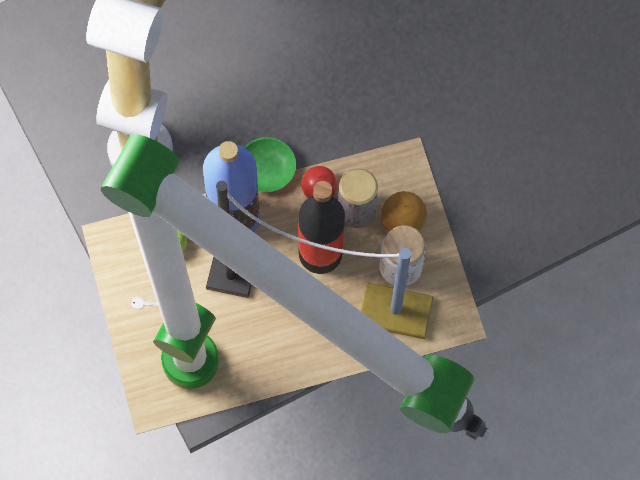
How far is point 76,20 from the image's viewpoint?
3.363m

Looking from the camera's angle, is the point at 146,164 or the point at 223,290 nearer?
the point at 146,164

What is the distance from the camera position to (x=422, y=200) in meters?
3.191

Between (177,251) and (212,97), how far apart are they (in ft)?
2.512

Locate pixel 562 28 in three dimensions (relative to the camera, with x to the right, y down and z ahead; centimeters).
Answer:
(44.3, -38.7, 336.8)

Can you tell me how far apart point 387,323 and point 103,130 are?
0.620m

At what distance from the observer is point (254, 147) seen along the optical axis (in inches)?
128.47

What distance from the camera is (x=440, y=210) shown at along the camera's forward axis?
324.0 centimetres

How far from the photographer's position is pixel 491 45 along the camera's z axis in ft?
11.007

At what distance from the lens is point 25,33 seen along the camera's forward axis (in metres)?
3.352

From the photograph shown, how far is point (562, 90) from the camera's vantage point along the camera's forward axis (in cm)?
332.6

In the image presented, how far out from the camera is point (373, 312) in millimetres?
3158

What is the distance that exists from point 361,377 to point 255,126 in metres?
0.800

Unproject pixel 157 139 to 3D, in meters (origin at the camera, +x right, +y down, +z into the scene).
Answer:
(-0.283, -0.175, 3.213)

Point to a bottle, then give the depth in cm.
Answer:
(238, 180), 298.3 cm

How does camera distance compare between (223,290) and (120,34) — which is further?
(223,290)

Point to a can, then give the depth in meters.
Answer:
(358, 197), 3.116 meters

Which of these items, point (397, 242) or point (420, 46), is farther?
point (420, 46)

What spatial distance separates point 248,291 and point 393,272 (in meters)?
0.253
